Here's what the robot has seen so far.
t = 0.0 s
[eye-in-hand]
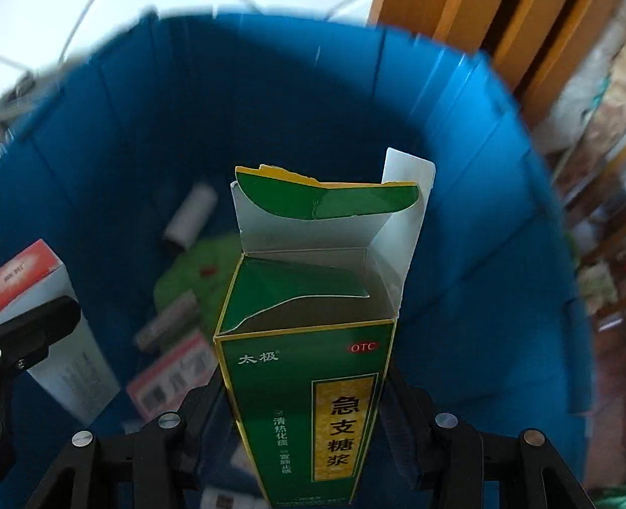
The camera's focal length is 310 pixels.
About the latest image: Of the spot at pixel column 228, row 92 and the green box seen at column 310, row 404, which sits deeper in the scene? the spot at pixel column 228, row 92
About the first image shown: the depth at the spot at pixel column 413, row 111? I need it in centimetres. around 30.6 centimetres
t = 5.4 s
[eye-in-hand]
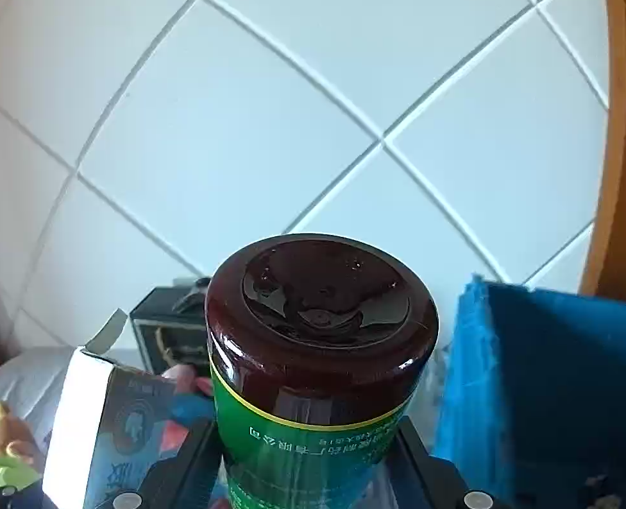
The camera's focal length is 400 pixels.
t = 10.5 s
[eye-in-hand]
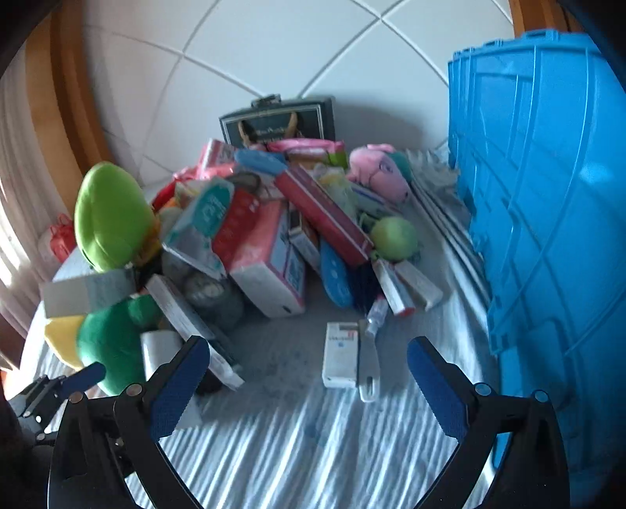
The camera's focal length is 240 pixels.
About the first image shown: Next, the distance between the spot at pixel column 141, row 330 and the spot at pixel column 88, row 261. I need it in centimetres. around 13.5 centimetres
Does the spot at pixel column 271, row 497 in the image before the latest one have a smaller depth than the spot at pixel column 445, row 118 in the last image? yes
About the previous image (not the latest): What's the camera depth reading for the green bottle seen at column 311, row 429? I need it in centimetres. around 7.3 centimetres
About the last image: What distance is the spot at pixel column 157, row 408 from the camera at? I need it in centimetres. around 5.5 centimetres
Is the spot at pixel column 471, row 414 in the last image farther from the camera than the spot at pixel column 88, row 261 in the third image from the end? no
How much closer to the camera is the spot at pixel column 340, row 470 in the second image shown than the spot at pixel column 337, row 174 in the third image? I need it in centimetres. 20.7 centimetres
